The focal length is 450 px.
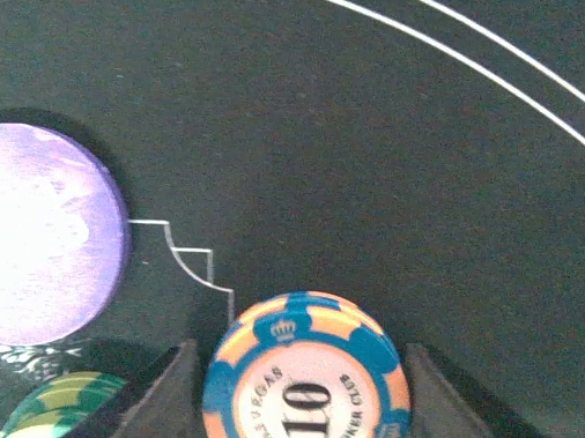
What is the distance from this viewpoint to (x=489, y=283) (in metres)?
0.093

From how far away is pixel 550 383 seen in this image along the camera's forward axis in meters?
0.095

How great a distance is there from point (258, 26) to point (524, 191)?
0.207 ft

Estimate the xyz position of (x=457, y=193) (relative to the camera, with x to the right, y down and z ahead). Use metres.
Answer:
(0.033, -0.005, 0.092)

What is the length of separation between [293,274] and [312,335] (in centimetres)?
1.4

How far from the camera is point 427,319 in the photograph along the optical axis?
0.311ft

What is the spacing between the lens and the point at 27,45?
0.092m

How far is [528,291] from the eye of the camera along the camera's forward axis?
3.67 inches

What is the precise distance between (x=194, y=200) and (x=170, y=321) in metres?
0.027

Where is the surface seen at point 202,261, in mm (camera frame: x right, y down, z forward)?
(-19, 9, 95)

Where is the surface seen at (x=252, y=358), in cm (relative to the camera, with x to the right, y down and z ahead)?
(-0.8, 2.7, 8.7)

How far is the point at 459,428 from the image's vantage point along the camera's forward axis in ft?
0.223

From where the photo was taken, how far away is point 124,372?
99mm

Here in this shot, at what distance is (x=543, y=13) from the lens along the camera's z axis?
0.285 feet

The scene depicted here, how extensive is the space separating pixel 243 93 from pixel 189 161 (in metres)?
0.018

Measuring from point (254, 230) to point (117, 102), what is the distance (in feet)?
0.127

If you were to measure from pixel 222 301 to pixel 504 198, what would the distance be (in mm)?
62

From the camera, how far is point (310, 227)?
0.094 metres
